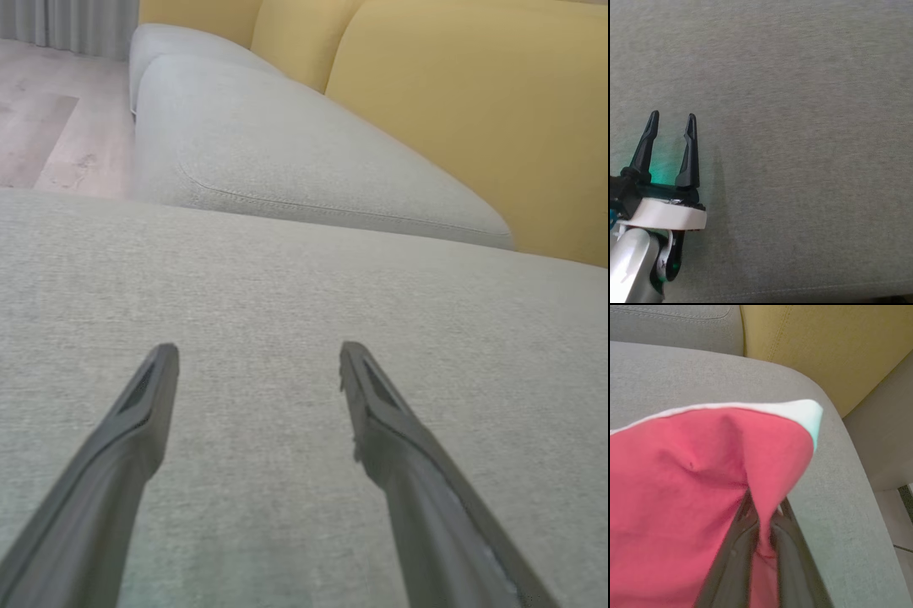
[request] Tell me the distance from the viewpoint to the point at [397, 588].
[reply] I'd say 11.6 cm.
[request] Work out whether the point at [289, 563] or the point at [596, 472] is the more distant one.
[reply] It's the point at [596, 472].
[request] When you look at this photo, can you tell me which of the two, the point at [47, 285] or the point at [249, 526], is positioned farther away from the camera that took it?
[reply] The point at [47, 285] is deeper.
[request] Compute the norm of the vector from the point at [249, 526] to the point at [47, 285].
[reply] It comes to 13.8 cm.
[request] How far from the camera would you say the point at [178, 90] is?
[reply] Close to 80.8 cm.
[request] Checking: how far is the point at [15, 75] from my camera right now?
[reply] Looks like 192.6 cm.
